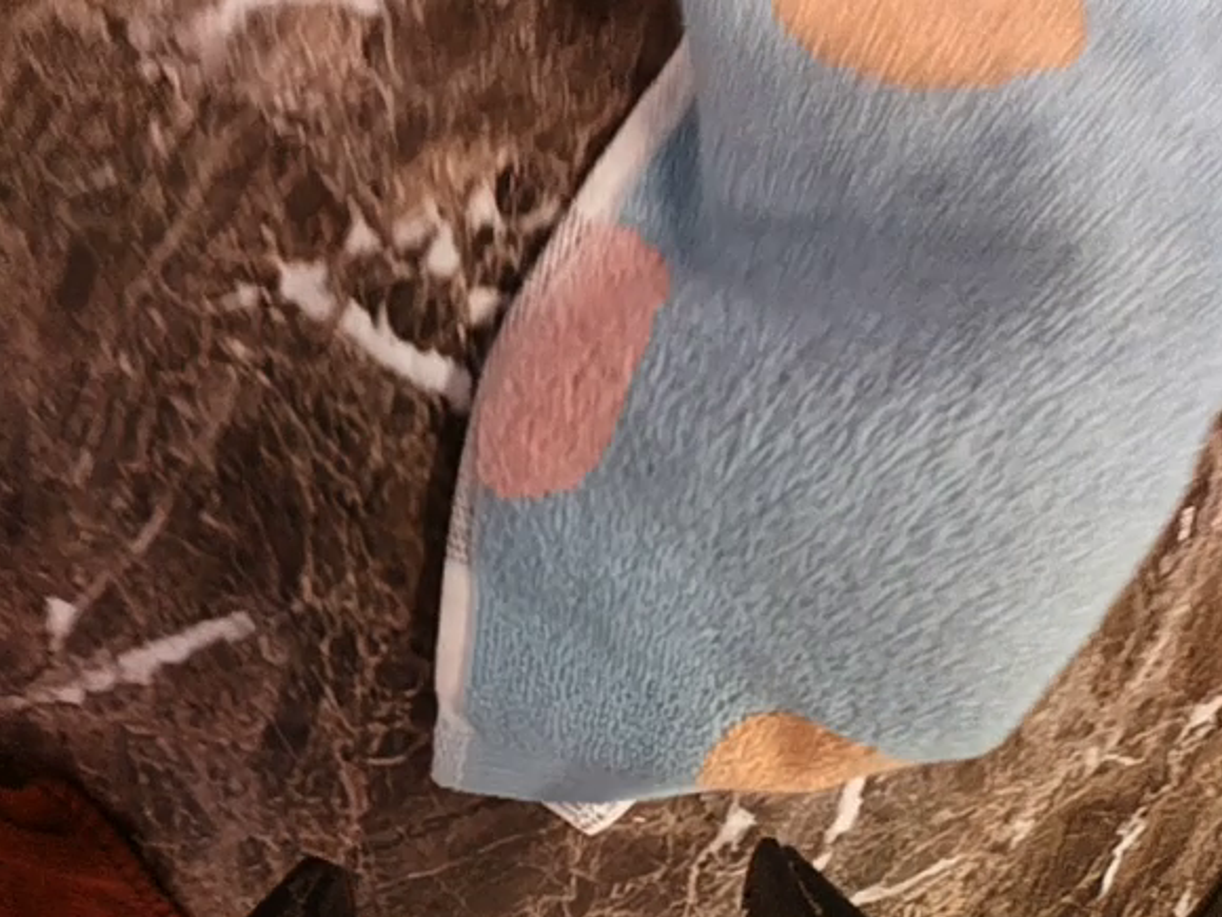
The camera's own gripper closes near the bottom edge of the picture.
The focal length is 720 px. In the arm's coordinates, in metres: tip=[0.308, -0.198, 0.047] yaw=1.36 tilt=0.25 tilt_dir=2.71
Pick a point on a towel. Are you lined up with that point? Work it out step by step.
Towel: at (854, 391)
Where the gripper would land: (541, 796)
Gap right in the image ≈ 0.037 m
Gap up in the image ≈ 0.068 m
Image right, in the arm's axes = (cos(yaw), sin(yaw)) = (cos(1.36), sin(1.36)) = (0.209, 0.978)
Image up, in the arm's axes = (-sin(yaw), cos(yaw)) = (-0.978, 0.209)
Move = gap right × image right + gap up × image up = 0.037 × (0.209, 0.978) + 0.068 × (-0.978, 0.209) = (-0.059, 0.050) m
Target = tip + move = (0.308, -0.198) + (-0.059, 0.050) = (0.249, -0.148) m
Distance to move = √((-0.059)² + 0.050²) = 0.077 m
Lined up (within 0.02 m)? 0.077 ≥ 0.02, so no
